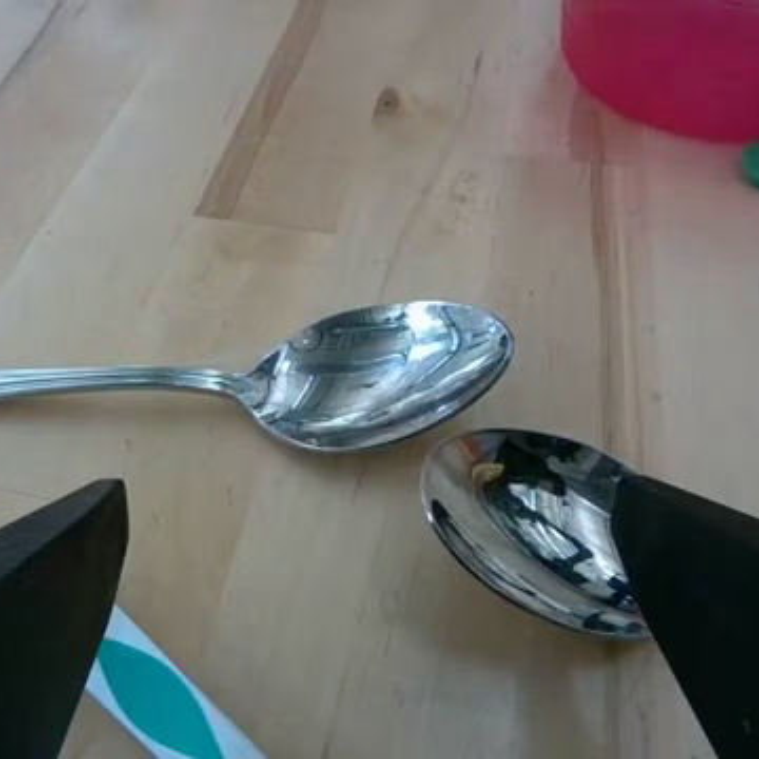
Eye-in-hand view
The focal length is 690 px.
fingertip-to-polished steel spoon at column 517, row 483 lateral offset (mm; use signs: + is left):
-31
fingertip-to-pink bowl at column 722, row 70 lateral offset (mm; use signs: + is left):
-109
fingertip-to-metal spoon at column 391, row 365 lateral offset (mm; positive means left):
-8
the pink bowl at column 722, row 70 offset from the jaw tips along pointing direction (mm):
119
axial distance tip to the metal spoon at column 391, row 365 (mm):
48
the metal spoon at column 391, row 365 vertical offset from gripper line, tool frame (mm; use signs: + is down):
-8
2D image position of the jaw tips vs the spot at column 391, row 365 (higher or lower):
lower
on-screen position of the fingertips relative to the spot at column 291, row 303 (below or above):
below
